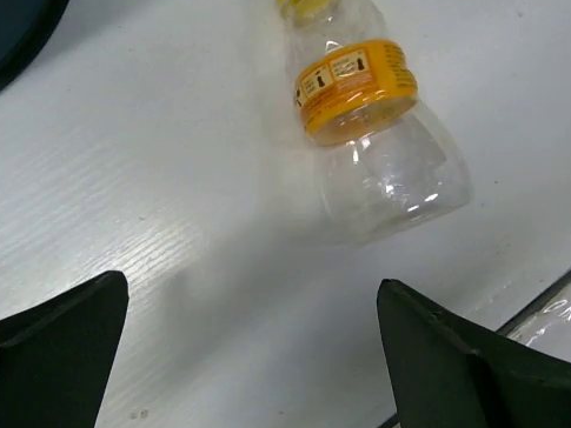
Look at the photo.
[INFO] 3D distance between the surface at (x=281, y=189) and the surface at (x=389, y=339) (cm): 13
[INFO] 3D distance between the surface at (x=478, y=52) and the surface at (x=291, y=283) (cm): 17
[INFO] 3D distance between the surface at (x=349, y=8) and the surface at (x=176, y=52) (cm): 10
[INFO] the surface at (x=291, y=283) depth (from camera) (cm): 24
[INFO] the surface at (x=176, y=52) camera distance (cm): 25
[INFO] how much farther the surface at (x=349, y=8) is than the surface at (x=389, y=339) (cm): 13
